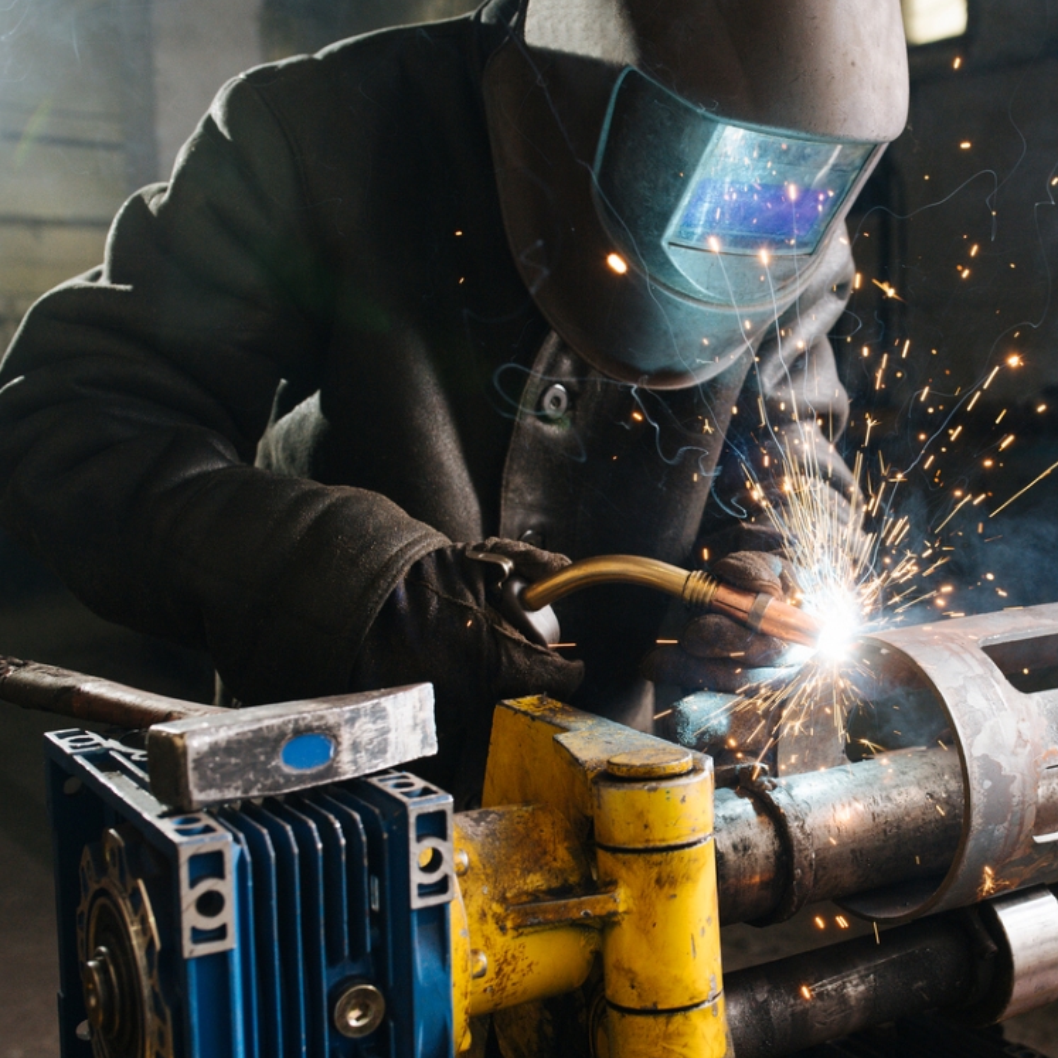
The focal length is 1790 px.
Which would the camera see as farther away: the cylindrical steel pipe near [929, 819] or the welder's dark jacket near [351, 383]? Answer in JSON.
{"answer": "welder's dark jacket"}

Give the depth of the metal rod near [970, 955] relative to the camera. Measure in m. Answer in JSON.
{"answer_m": 1.031}

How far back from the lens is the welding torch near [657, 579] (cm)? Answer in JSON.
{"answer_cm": 111.5}

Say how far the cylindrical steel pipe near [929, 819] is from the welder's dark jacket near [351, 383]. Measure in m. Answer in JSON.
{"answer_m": 0.608}

